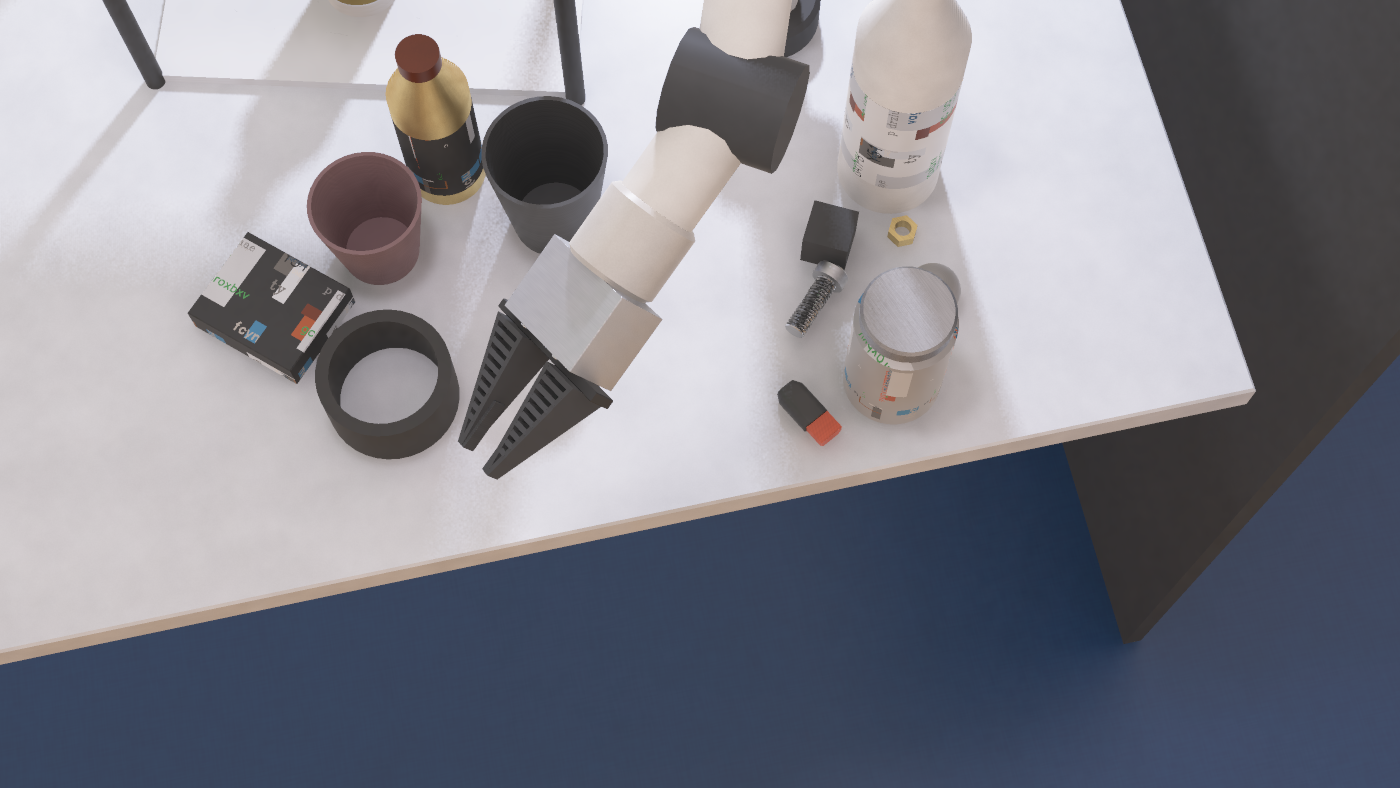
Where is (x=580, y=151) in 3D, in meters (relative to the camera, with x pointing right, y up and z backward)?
(-0.086, 0.174, -1.374)

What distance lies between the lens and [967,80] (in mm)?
1457

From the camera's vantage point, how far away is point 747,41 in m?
0.996

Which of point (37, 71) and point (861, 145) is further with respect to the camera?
point (37, 71)

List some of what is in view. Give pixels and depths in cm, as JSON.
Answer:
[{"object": "jar", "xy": [900, 345], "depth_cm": 123.9}, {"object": "cup", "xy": [368, 215], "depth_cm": 140.5}]

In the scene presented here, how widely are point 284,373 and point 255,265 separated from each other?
83mm

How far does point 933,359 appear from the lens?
125.5 centimetres

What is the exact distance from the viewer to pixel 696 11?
58.21 inches

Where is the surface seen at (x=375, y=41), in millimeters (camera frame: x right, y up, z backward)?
(-248, 269, -1459)

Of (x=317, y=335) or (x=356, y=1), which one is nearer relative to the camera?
(x=317, y=335)

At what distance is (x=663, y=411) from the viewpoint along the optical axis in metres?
1.360

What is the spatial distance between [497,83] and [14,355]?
404 mm

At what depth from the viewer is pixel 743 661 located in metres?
2.094

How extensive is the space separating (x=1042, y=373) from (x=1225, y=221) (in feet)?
0.919

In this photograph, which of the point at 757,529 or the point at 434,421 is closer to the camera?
the point at 434,421

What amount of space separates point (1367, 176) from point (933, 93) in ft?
0.975

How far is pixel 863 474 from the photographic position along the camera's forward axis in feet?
4.425

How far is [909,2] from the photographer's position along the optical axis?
3.928 feet
